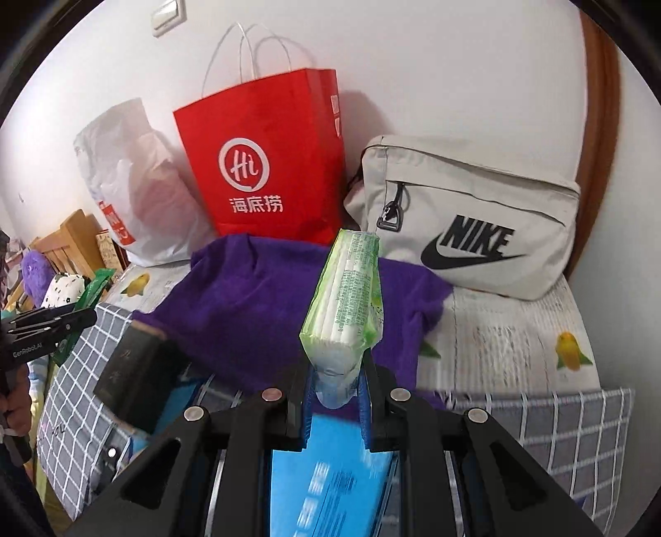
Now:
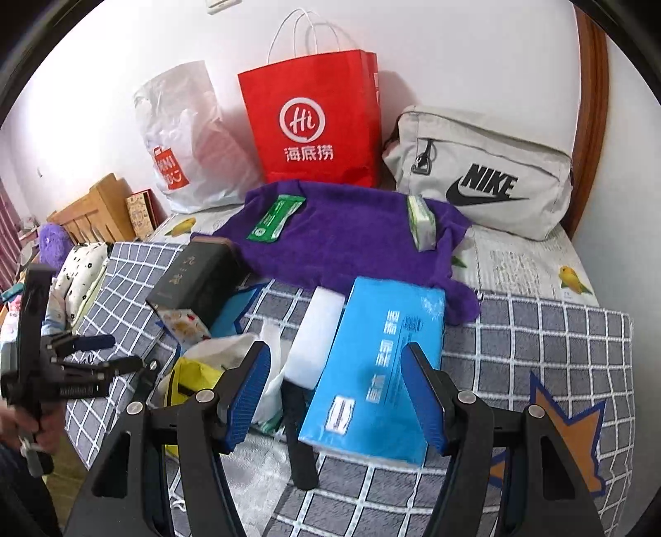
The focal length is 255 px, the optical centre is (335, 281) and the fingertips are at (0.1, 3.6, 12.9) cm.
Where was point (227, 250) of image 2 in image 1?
[161, 342]
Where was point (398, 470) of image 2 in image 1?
out of view
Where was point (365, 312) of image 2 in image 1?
[293, 460]
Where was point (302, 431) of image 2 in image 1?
out of view
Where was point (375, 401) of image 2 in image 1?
out of view
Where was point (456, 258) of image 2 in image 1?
[429, 345]
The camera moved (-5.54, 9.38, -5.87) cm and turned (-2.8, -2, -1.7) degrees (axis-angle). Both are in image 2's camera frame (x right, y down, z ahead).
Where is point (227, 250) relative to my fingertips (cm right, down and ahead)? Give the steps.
In image 1: (161, 342)
Lens distortion: too large to triangulate
Estimated depth ≈ 30.2 cm
Right of the camera ≈ -13.8 cm
Down from the camera ≈ -3.9 cm
From the fingertips = (right, down, depth) − fingertips = (-13.8, -3.9, 30.2) − (0.1, 3.6, 12.9) = (-13.9, -7.5, 17.3) cm
If I closed now, would that point be between the fingertips? no
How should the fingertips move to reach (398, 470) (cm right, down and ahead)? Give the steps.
In image 1: out of view, so can't triangulate
Estimated depth ≈ 16.4 cm
Right of the camera ≈ 5.2 cm
Down from the camera ≈ 15.7 cm
From the fingertips = (right, down, depth) − fingertips = (5.2, 15.7, 16.4) − (0.1, 3.6, 12.9) = (5.1, 12.1, 3.5) cm
If I closed now, would that point be between the fingertips? no
